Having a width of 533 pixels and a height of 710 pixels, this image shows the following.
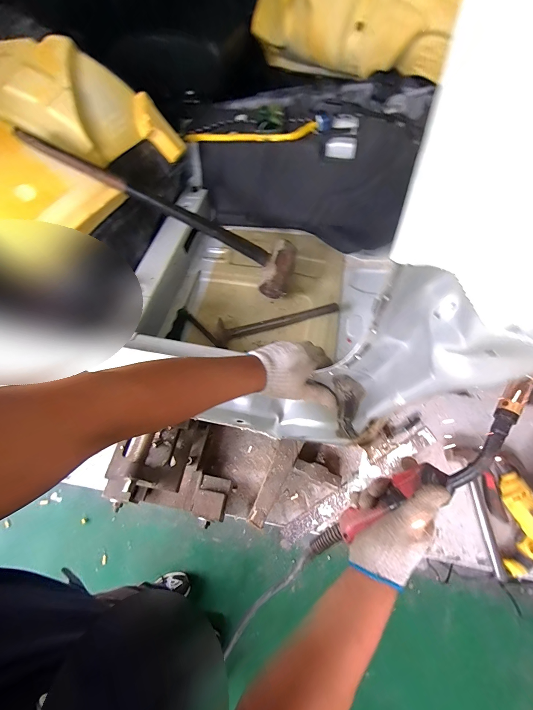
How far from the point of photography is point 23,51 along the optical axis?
0.660 metres

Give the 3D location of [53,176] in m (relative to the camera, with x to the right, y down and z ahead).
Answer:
(-0.431, -0.363, 0.616)

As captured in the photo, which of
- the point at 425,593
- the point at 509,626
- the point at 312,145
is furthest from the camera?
the point at 425,593

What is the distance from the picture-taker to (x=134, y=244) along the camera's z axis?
755mm

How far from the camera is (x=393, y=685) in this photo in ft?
3.516

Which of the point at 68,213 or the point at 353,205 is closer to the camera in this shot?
the point at 68,213

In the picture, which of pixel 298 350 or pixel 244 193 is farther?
pixel 244 193

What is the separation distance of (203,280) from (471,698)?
5.314ft

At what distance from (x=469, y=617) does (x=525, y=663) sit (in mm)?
239

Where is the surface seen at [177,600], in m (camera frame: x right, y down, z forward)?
(-0.345, 0.947, 1.174)

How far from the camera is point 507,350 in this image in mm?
235

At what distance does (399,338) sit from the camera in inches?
13.93

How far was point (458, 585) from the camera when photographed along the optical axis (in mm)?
1170

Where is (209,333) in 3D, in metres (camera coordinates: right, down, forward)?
(-0.144, -0.054, 0.766)

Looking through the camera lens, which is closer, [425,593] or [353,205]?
[353,205]

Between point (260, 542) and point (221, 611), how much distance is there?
0.272 metres

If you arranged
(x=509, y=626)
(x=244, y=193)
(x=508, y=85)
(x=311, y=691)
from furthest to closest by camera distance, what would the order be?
1. (x=509, y=626)
2. (x=244, y=193)
3. (x=311, y=691)
4. (x=508, y=85)

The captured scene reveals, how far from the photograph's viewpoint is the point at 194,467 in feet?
2.886

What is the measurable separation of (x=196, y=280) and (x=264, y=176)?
1.180 feet

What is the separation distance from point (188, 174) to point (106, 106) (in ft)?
0.818

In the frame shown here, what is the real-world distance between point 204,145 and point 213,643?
165.0 centimetres

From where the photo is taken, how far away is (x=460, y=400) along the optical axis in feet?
3.212

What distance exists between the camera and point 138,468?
64.5cm
